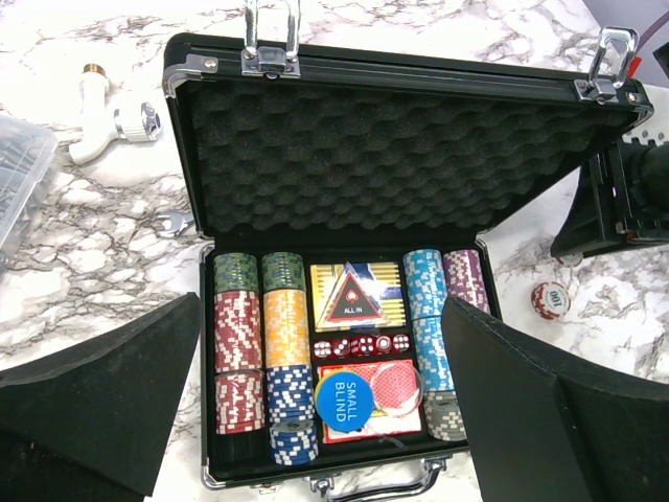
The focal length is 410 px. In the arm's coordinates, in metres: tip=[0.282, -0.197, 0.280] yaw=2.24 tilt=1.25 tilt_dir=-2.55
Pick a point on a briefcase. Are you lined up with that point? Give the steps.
Briefcase: pixel (330, 156)
Going straight down, the gripper lands at: (270, 368)
Gap right in the image ~ 0.025 m
Gap up in the image ~ 0.135 m
Image right, in the arm's axes = (cos(yaw), sin(yaw)) = (cos(2.24), sin(2.24)) = (-0.620, 0.784)
Image up, in the arm's axes = (-sin(yaw), cos(yaw)) = (-0.784, -0.620)
Move = gap right * image right + gap up * image up = 0.025 * (-0.620, 0.784) + 0.135 * (-0.784, -0.620) = (-0.121, -0.064) m
Goal = tip + move = (0.282, -0.197) + (-0.121, -0.064) = (0.161, -0.261) m
Length of the move = sqrt((-0.121)**2 + (-0.064)**2) = 0.137 m
Lined up (within 0.02 m)? 0.137 >= 0.02, so no
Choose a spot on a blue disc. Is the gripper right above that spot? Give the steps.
Blue disc: pixel (345, 405)
Going straight down, the gripper lands at: (270, 368)
Gap right in the image ~ 0.066 m
Gap up in the image ~ -0.029 m
Image right, in the arm's axes = (cos(yaw), sin(yaw)) = (cos(2.24), sin(2.24)) = (-0.620, 0.784)
Image up, in the arm's axes = (-sin(yaw), cos(yaw)) = (-0.784, -0.620)
Move = gap right * image right + gap up * image up = 0.066 * (-0.620, 0.784) + (-0.029) * (-0.784, -0.620) = (-0.018, 0.070) m
Goal = tip + move = (0.282, -0.197) + (-0.018, 0.070) = (0.264, -0.127) m
Length of the move = sqrt((-0.018)**2 + 0.070**2) = 0.072 m
Lined up (within 0.02 m)? 0.072 >= 0.02, so no
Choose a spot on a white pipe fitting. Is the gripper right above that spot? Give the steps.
White pipe fitting: pixel (102, 126)
Going straight down, the gripper lands at: (270, 368)
Gap right in the image ~ -0.179 m
Gap up in the image ~ 0.232 m
Image right, in the arm's axes = (cos(yaw), sin(yaw)) = (cos(2.24), sin(2.24)) = (-0.620, 0.784)
Image up, in the arm's axes = (-sin(yaw), cos(yaw)) = (-0.784, -0.620)
Move = gap right * image right + gap up * image up = -0.179 * (-0.620, 0.784) + 0.232 * (-0.784, -0.620) = (-0.071, -0.284) m
Goal = tip + move = (0.282, -0.197) + (-0.071, -0.284) = (0.211, -0.481) m
Length of the move = sqrt((-0.071)**2 + (-0.284)**2) = 0.293 m
Lined up (within 0.02 m)? 0.293 >= 0.02, so no
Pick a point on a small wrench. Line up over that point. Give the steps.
Small wrench: pixel (182, 220)
Going straight down, the gripper lands at: (270, 368)
Gap right in the image ~ -0.094 m
Gap up in the image ~ 0.147 m
Image right, in the arm's axes = (cos(yaw), sin(yaw)) = (cos(2.24), sin(2.24)) = (-0.620, 0.784)
Image up, in the arm's axes = (-sin(yaw), cos(yaw)) = (-0.784, -0.620)
Move = gap right * image right + gap up * image up = -0.094 * (-0.620, 0.784) + 0.147 * (-0.784, -0.620) = (-0.057, -0.165) m
Goal = tip + move = (0.282, -0.197) + (-0.057, -0.165) = (0.225, -0.362) m
Length of the move = sqrt((-0.057)**2 + (-0.165)**2) = 0.175 m
Lined up before moving (within 0.02 m)? 0.175 >= 0.02, so no
